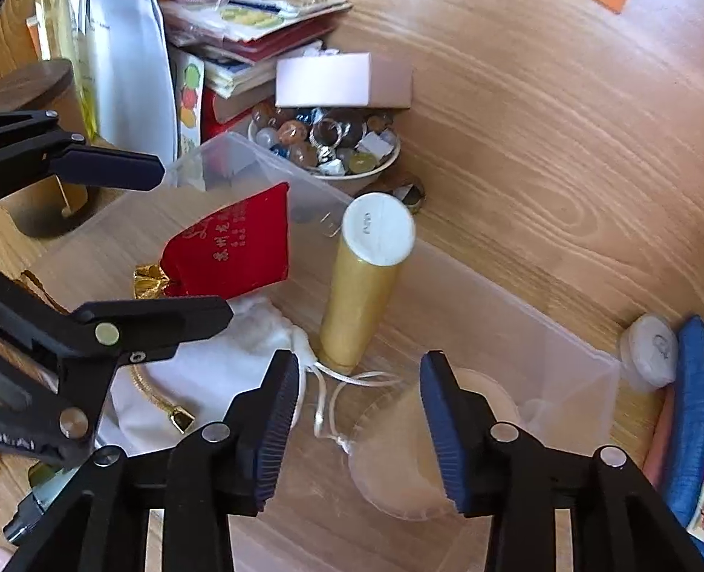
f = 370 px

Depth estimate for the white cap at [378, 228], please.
It's 134 mm away.

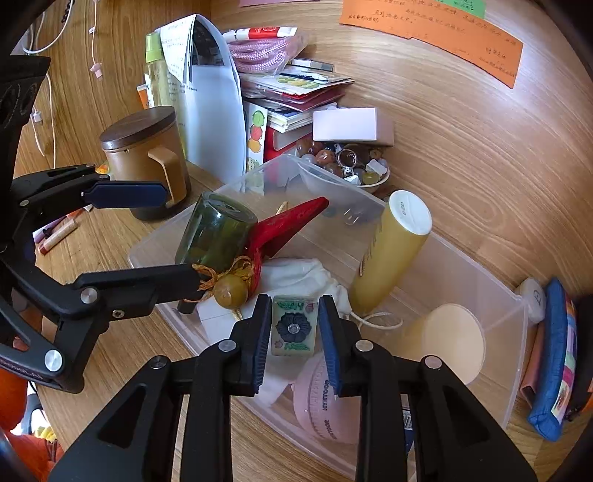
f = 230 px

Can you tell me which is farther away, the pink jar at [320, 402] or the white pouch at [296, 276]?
The white pouch, it's more distant.

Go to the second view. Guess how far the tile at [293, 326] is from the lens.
It's 125 mm away.

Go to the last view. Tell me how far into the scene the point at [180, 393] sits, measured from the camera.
The point at [180, 393] sits about 63 mm away.

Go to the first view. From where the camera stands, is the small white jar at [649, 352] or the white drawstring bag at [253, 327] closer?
The white drawstring bag, I think.

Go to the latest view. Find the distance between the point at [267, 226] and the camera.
I'd say 151 mm.

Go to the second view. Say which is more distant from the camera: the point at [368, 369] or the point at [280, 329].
It's the point at [280, 329].

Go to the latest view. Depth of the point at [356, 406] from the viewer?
About 90 mm.

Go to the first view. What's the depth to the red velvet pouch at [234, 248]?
About 162 mm.

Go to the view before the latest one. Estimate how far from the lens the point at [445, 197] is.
Close to 301 mm.

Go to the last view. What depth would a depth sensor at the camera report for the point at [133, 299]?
Close to 67 mm.

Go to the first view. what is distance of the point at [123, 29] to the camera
About 185 mm from the camera.

